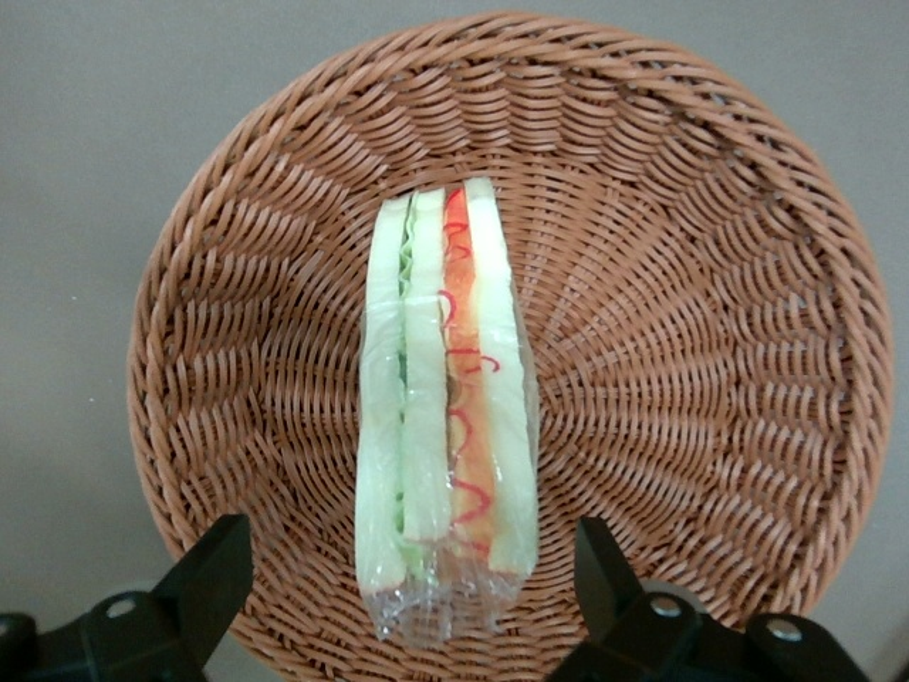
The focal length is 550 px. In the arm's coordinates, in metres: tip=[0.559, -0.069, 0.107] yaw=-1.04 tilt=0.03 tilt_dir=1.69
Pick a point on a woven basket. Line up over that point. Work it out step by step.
Woven basket: at (682, 355)
Going straight down, the gripper lands at: (417, 524)
Offset right in the image ≈ 0.112 m
Offset up in the image ≈ 0.034 m
Image right, in the arm's axes = (cos(yaw), sin(yaw)) = (cos(-1.04), sin(-1.04)) = (0.506, -0.862)
Image up, in the arm's axes = (-sin(yaw), cos(yaw)) = (0.862, 0.506)
Move = offset right × image right + offset up × image up = 0.112 × (0.506, -0.862) + 0.034 × (0.862, 0.506) = (0.086, -0.079) m
New position = tip + move = (0.559, -0.069) + (0.086, -0.079) = (0.645, -0.148) m
Length of the move = √(0.086² + (-0.079)²) = 0.117 m
Lined up before the move (within 0.02 m)? 0.117 ≥ 0.02, so no
